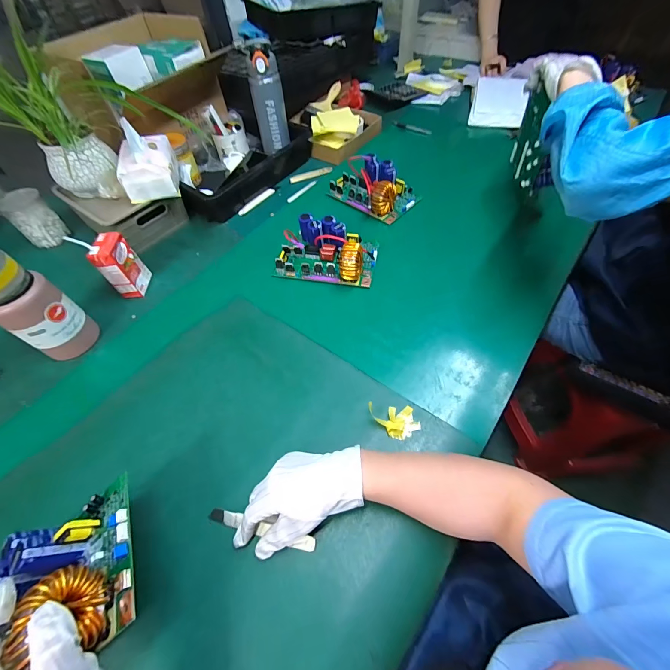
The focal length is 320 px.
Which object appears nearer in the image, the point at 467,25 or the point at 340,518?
the point at 340,518

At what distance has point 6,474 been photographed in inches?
17.07

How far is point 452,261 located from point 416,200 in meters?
0.20

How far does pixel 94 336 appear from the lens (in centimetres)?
56.2

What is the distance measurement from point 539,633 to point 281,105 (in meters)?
0.99

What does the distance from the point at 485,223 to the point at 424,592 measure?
65.2 cm

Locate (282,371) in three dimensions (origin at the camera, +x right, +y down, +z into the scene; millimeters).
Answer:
(-84, 59, 511)

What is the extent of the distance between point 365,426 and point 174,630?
0.986ft

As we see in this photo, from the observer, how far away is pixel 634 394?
2.177ft

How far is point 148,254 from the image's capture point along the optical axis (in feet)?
2.24

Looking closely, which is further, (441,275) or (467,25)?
(467,25)

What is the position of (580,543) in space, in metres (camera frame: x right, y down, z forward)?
(0.200, 0.170, 0.257)

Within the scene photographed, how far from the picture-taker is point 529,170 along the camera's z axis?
62.5cm

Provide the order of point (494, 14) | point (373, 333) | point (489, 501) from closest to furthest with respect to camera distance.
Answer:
point (489, 501)
point (373, 333)
point (494, 14)

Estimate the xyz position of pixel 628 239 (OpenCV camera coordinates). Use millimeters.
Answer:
(715, -232, 771)

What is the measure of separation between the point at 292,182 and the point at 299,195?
0.212 feet

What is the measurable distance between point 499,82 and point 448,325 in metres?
0.78

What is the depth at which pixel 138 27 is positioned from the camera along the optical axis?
2.676 feet

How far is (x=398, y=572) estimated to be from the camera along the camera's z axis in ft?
1.16

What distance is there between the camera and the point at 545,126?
0.44m

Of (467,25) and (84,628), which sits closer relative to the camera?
(84,628)

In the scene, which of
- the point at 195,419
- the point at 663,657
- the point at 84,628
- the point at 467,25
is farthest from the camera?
the point at 467,25

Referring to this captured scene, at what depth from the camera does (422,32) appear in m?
1.19
